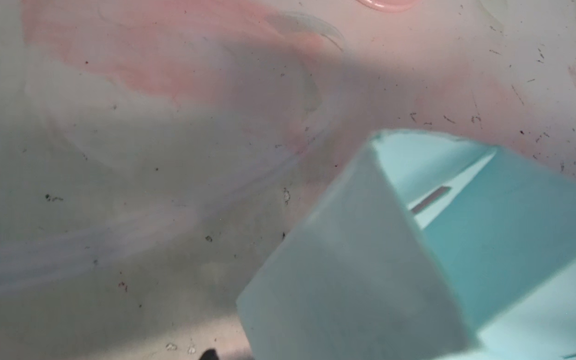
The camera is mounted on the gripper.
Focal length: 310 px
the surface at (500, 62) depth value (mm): 262
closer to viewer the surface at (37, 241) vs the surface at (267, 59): surface at (37, 241)
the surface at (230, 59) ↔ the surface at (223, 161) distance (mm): 61
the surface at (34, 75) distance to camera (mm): 155
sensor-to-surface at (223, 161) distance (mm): 172
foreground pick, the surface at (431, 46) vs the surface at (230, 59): surface at (230, 59)
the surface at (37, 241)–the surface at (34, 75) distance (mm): 78
